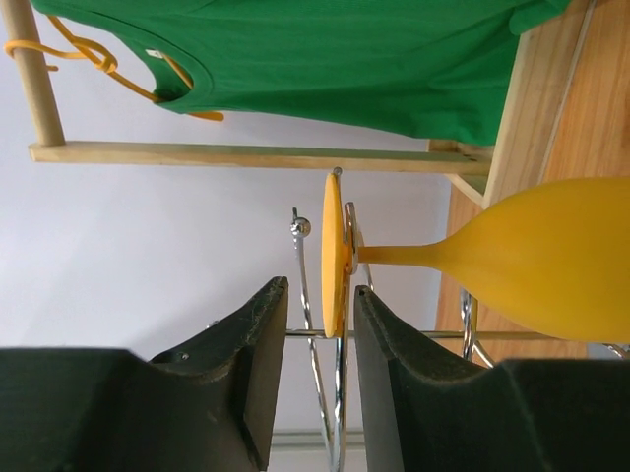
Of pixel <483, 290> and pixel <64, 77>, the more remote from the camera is pixel <64, 77>.
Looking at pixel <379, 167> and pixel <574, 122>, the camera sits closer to pixel <574, 122>.
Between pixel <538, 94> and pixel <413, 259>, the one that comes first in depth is pixel <413, 259>.
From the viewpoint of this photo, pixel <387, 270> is 723 millimeters away.
